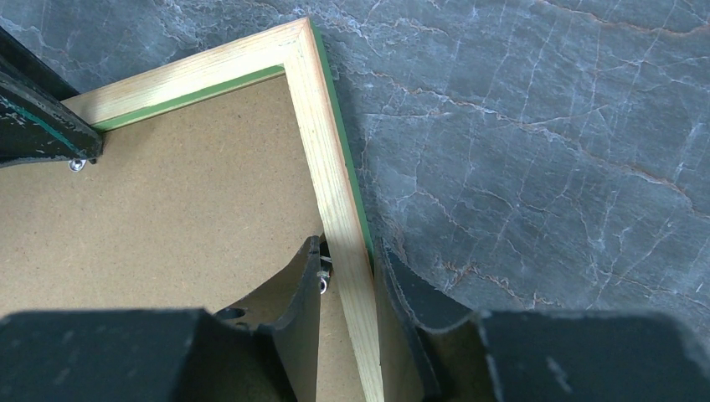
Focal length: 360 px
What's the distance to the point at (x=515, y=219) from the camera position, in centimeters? 15.2 cm
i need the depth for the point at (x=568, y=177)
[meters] 0.147 m
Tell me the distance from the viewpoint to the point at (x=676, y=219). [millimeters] 141 mm
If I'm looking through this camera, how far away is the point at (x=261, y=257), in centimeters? 16.2 cm
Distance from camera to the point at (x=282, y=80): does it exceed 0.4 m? no
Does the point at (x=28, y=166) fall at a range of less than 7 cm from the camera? no
